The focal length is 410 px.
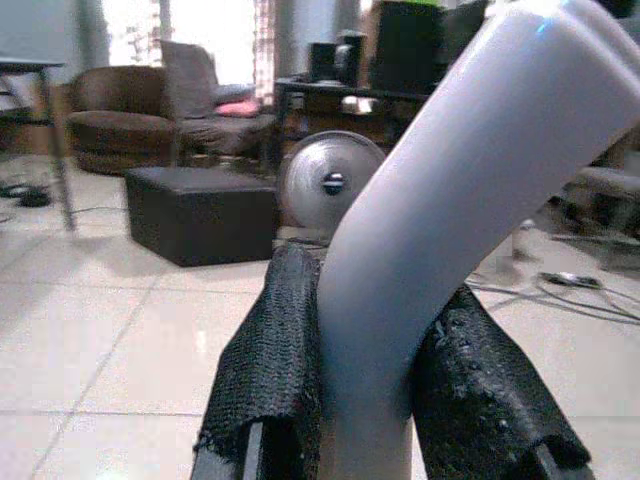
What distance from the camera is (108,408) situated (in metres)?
0.845

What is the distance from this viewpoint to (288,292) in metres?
0.072

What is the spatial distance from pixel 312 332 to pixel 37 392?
1047 mm

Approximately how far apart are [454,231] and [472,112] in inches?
0.70

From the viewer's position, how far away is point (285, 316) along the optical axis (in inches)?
2.57

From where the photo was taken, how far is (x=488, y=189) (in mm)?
61

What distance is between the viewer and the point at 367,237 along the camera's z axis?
6.7cm

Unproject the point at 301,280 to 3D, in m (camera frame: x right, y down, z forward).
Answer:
(-0.004, 0.008, 0.076)

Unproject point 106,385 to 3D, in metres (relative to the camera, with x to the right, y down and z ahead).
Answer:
(-0.472, 0.325, 0.897)

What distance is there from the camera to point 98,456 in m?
0.753

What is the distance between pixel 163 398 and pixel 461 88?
3.172 ft

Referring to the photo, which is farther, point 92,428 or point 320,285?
point 92,428

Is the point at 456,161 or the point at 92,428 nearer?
the point at 456,161

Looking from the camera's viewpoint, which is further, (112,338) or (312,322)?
(112,338)

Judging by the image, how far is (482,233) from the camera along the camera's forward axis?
0.063 metres

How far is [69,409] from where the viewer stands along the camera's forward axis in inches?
32.95

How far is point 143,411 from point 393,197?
94.3 centimetres

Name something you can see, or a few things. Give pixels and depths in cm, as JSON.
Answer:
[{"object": "dustpan handle", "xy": [471, 189], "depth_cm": 6.1}]
